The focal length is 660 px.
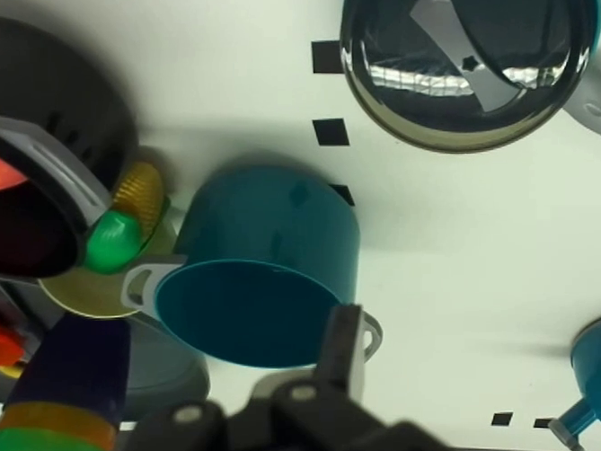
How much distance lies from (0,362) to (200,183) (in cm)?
29.9

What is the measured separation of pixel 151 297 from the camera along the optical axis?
39.7 cm

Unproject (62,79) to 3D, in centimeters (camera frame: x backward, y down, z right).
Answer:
(-33.8, -6.9, -11.1)

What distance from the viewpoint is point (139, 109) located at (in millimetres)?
390

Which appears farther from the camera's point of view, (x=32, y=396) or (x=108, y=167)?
(x=32, y=396)

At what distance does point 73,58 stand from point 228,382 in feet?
1.244

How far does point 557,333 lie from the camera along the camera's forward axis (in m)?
0.507

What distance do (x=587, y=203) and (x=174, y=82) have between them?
253 mm

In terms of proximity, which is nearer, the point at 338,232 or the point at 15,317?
the point at 338,232

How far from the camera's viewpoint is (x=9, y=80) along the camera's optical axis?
323mm

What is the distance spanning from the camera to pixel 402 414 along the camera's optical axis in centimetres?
66.1

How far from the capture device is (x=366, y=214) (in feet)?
1.412

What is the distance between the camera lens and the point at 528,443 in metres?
0.683

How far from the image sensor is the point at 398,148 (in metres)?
0.383

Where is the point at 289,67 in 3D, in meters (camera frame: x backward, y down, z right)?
(-0.351, -0.082, -0.005)

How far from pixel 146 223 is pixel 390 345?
0.779 ft

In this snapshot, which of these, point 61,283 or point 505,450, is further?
point 505,450

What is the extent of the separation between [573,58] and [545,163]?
10.2 cm

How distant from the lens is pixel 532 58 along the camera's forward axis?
0.282 meters

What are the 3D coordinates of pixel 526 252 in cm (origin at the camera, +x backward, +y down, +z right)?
(-43.7, 1.8, 15.6)

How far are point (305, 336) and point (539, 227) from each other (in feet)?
0.559

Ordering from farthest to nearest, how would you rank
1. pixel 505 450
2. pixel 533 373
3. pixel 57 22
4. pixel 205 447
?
pixel 505 450 → pixel 533 373 → pixel 57 22 → pixel 205 447

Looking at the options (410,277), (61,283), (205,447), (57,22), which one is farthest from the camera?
(410,277)
